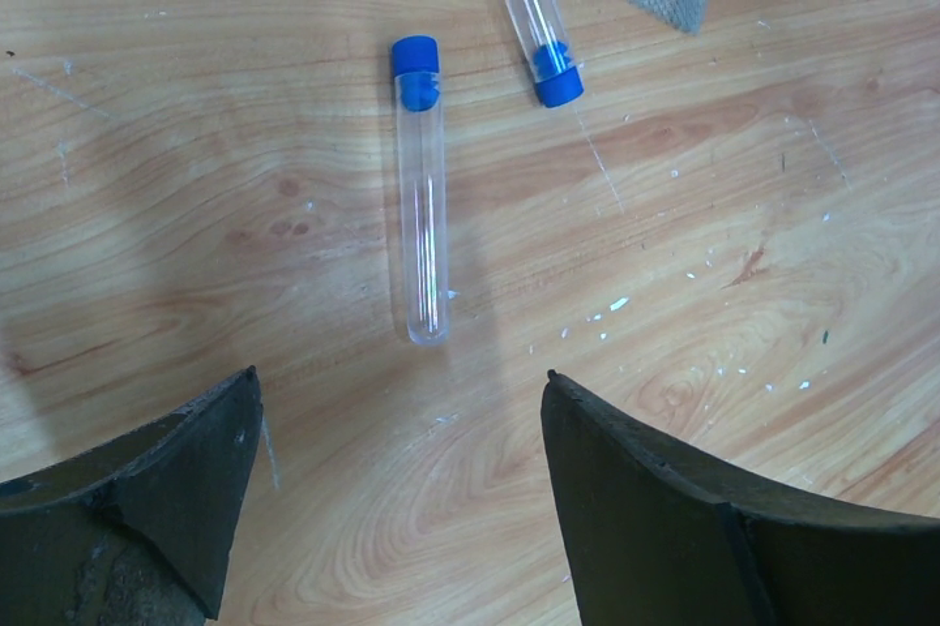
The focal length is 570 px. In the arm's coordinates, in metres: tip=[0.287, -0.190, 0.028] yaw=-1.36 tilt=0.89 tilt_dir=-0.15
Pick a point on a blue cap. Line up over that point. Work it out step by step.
Blue cap: at (414, 48)
Spot straight below the gripper: (374, 372)
Gap right in the picture ≈ 0.007 m
Gap up in the picture ≈ 0.091 m
Picture right, in the arm's axes = (cos(yaw), sin(yaw)) = (cos(-1.36), sin(-1.36)) = (0.209, -0.978)
Picture up, in the arm's axes = (-sin(yaw), cos(yaw)) = (0.978, 0.209)
Move = gap right * picture right + gap up * picture up = 0.007 * (0.209, -0.978) + 0.091 * (0.978, 0.209) = (0.090, 0.012) m
Goal = tip + move = (0.287, -0.190) + (0.090, 0.012) = (0.377, -0.178) m
Distance to move = sqrt(0.090^2 + 0.012^2) = 0.091 m
Lined up before the move (within 0.02 m)? 0.091 >= 0.02, so no
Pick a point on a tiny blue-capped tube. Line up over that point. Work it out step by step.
Tiny blue-capped tube: at (552, 84)
Spot straight below the gripper: (374, 372)
Gap right in the picture ≈ 0.056 m
Gap up in the picture ≈ 0.089 m
Picture right, in the arm's axes = (cos(yaw), sin(yaw)) = (cos(-1.36), sin(-1.36)) = (0.209, -0.978)
Picture up, in the arm's axes = (-sin(yaw), cos(yaw)) = (0.978, 0.209)
Move = gap right * picture right + gap up * picture up = 0.056 * (0.209, -0.978) + 0.089 * (0.978, 0.209) = (0.099, -0.036) m
Goal = tip + move = (0.287, -0.190) + (0.099, -0.036) = (0.386, -0.226) m
Distance to move = sqrt(0.099^2 + (-0.036)^2) = 0.105 m
Lined up before the move (within 0.02 m)? 0.105 >= 0.02, so no
